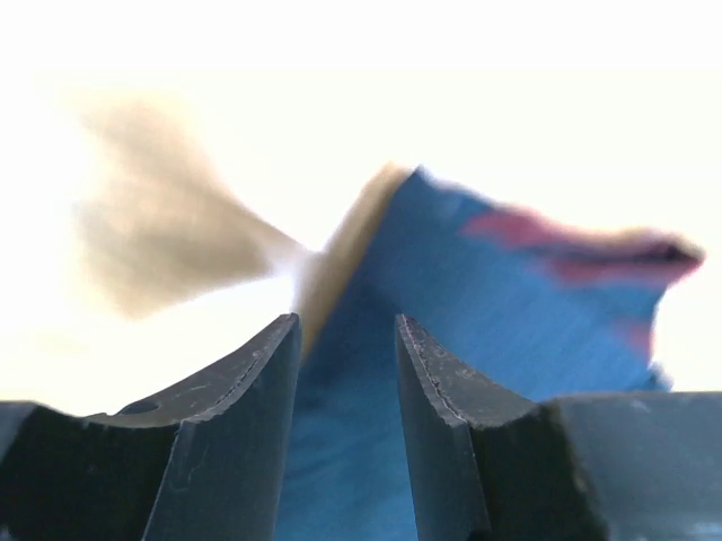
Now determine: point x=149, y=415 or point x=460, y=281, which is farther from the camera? Point x=460, y=281.
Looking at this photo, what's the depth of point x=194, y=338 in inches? 6 in.
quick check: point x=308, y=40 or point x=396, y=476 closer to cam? Point x=308, y=40 is closest.
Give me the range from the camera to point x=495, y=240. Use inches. I'd say 8 in.
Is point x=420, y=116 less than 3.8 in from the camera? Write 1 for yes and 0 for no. 0
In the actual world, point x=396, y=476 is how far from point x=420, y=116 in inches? Somewhere around 7 in.
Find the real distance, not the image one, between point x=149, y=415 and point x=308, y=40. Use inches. Roughly 5 in.
